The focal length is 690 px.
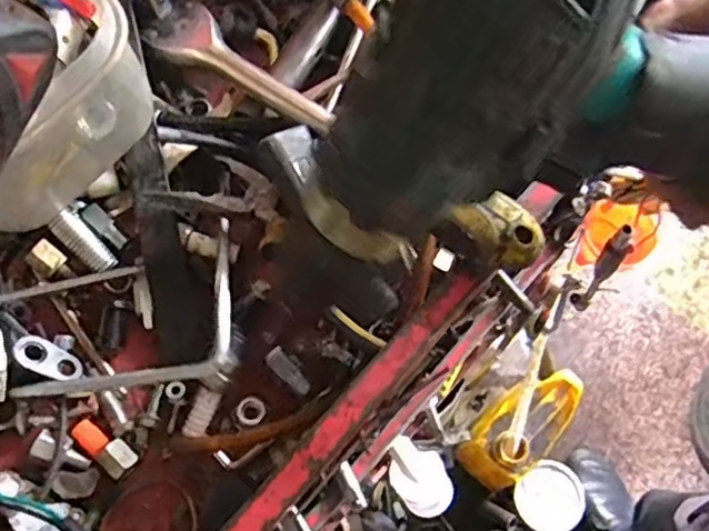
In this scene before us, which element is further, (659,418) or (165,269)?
(659,418)

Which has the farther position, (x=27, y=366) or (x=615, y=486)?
(x=615, y=486)

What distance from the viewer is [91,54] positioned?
0.269 meters

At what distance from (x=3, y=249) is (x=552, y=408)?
3.013 feet

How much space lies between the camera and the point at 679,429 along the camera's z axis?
53.71 inches

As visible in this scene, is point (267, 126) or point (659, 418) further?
point (659, 418)

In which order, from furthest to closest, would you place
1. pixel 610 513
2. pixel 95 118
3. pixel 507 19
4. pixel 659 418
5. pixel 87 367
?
pixel 659 418, pixel 610 513, pixel 87 367, pixel 95 118, pixel 507 19

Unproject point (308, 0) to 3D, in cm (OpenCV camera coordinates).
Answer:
(-2.6, -15.0, 38.8)

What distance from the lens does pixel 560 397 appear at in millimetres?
1084

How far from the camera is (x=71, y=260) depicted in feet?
1.101

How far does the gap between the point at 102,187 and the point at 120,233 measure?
24 millimetres

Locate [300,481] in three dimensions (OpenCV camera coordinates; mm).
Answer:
(-21, 83, 267)

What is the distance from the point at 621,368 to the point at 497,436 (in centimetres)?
49.6

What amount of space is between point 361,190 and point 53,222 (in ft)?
0.606

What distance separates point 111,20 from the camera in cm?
26.7

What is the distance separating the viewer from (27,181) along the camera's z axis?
0.288 m

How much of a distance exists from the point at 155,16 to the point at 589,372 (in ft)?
4.152

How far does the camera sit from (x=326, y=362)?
335 millimetres

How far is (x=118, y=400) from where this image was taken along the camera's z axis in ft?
1.058

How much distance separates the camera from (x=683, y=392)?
4.567 ft

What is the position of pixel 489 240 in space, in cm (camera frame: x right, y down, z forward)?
(5.4, -1.0, 27.1)

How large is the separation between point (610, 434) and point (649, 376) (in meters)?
0.158

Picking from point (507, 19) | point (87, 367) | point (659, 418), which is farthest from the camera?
point (659, 418)
